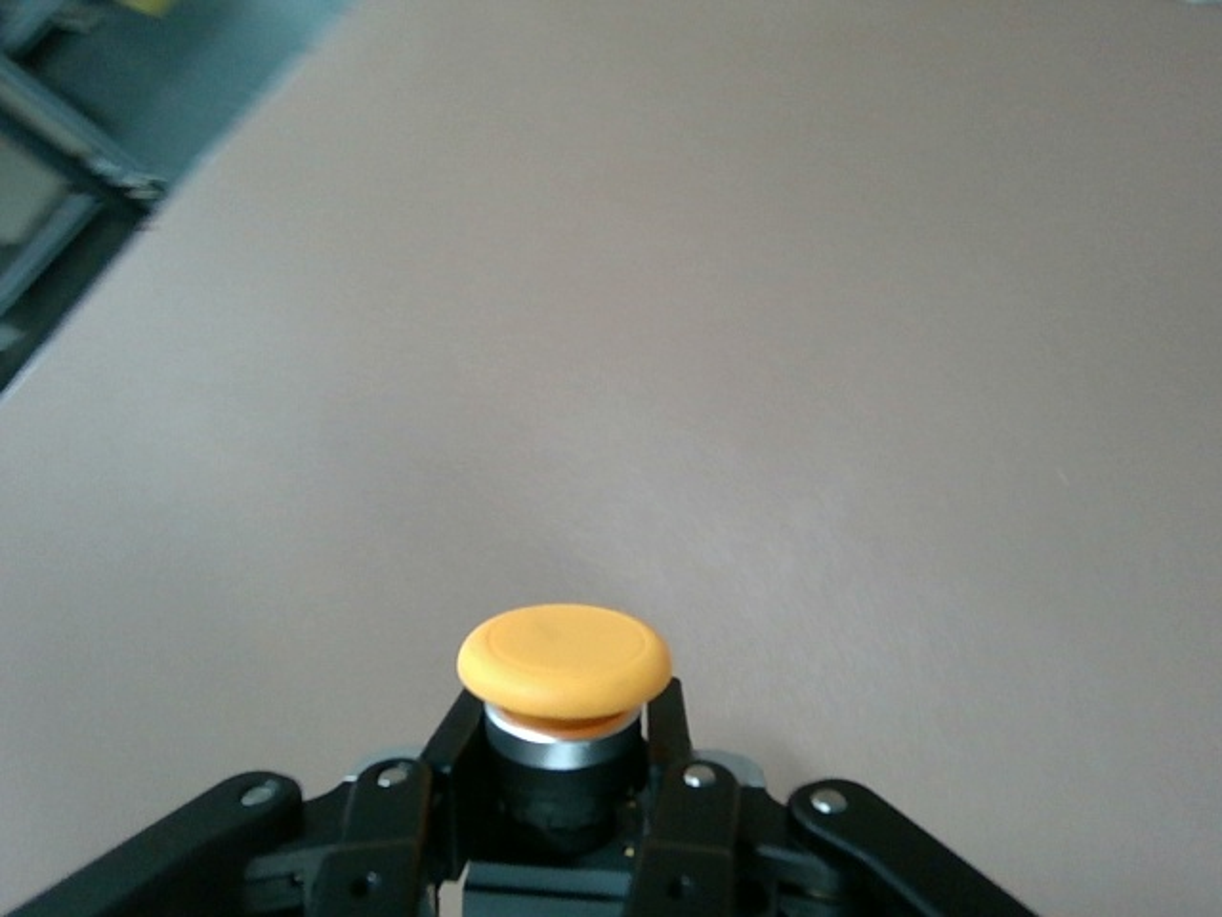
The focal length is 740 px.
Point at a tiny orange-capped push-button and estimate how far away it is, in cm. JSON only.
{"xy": [562, 669], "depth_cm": 12.3}
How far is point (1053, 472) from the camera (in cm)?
25.4
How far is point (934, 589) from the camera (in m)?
0.26
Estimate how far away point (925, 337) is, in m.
0.29
